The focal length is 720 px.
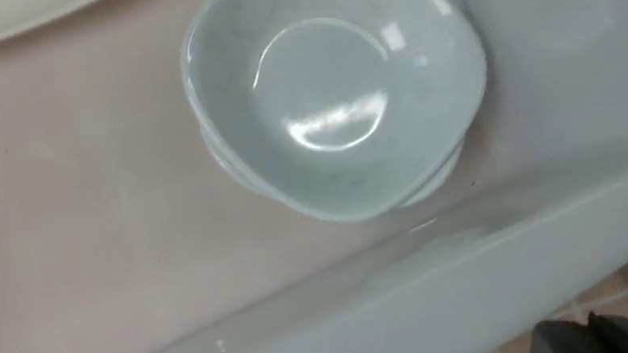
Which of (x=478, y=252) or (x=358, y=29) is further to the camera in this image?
(x=358, y=29)

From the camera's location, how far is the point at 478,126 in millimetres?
362

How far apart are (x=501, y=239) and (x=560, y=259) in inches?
0.76

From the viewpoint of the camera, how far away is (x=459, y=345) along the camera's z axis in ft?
0.659

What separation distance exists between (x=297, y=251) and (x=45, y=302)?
0.114 m

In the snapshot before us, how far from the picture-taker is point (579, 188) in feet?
0.765

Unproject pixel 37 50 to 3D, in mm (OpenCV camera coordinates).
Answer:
(-128, -58, 336)

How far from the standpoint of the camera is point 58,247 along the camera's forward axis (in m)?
0.321

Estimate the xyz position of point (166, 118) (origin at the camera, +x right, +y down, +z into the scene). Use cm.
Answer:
(-6.9, -2.7, 34.1)

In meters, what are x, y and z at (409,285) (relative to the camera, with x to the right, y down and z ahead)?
(0.027, 0.030, 0.201)

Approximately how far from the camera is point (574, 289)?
21.2cm

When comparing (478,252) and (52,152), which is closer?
(478,252)

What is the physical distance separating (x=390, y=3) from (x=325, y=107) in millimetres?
57

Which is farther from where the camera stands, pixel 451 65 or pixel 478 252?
pixel 451 65

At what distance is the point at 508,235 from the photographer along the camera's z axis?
209 millimetres

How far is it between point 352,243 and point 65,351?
0.450 feet

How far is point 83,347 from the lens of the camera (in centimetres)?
31.4

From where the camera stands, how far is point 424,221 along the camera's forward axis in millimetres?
349

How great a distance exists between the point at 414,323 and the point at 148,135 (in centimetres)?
18.4

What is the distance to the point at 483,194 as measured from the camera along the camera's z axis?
34.9 cm

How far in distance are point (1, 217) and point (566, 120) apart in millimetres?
248
